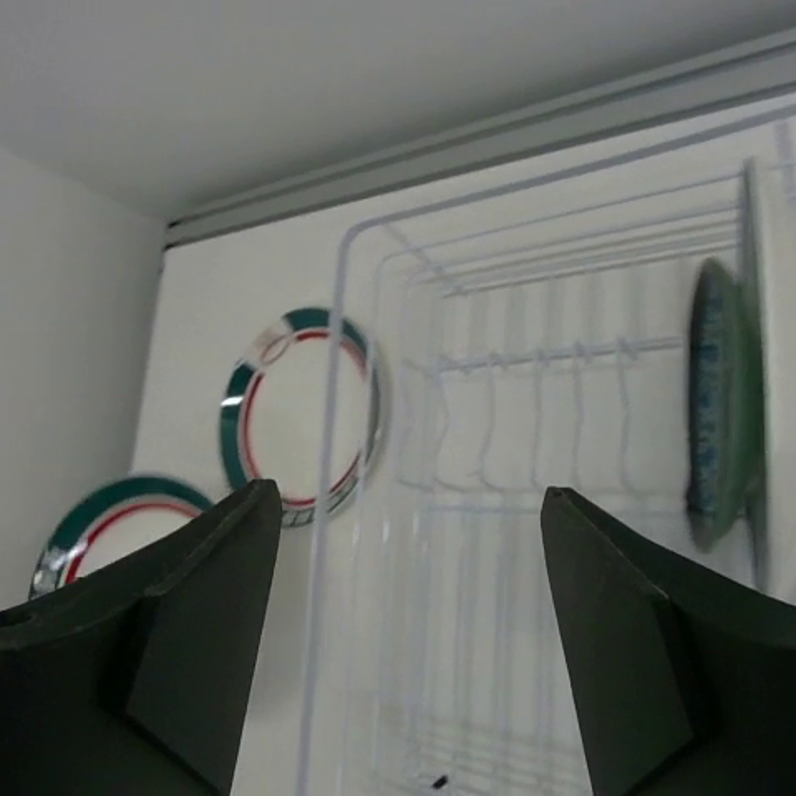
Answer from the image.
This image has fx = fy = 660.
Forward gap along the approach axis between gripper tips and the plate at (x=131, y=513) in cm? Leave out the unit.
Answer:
18.3
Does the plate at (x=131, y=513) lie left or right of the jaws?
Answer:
left
